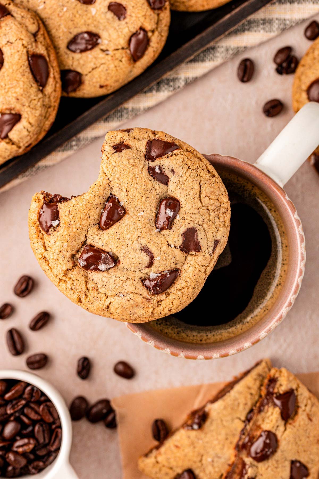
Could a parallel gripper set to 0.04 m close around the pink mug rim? no
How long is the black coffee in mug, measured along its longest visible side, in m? 0.076 m
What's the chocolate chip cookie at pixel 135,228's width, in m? 0.079 m
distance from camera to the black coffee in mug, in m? 0.322 m
